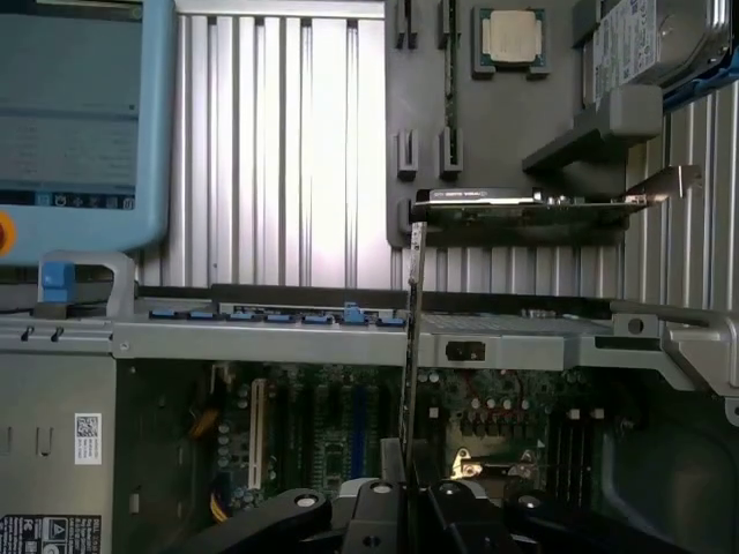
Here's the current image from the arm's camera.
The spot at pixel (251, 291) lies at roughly 0.377m from the camera.
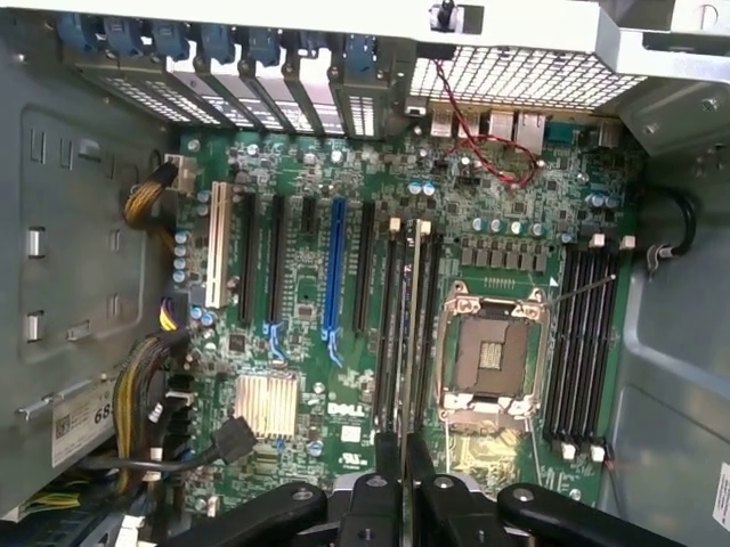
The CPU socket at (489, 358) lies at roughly 0.322m from the camera.
